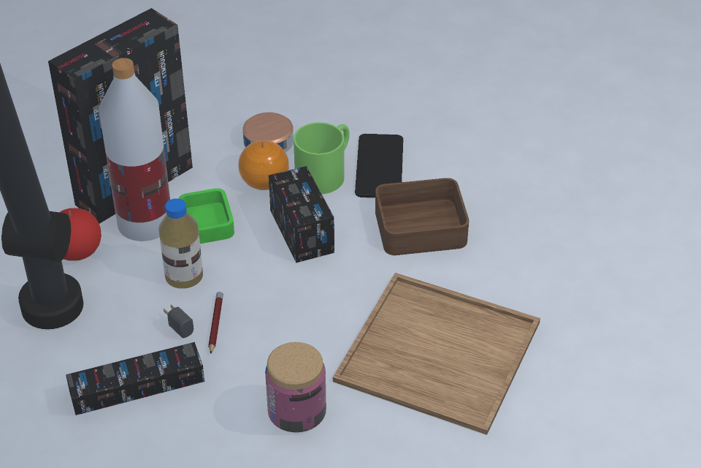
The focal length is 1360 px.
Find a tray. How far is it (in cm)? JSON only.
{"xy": [438, 352], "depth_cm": 197.4}
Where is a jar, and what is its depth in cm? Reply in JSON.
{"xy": [296, 387], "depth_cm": 180.5}
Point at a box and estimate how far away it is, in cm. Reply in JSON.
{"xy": [89, 87], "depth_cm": 200.8}
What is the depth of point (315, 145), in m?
2.26
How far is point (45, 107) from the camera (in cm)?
239.2
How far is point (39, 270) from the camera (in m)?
1.95
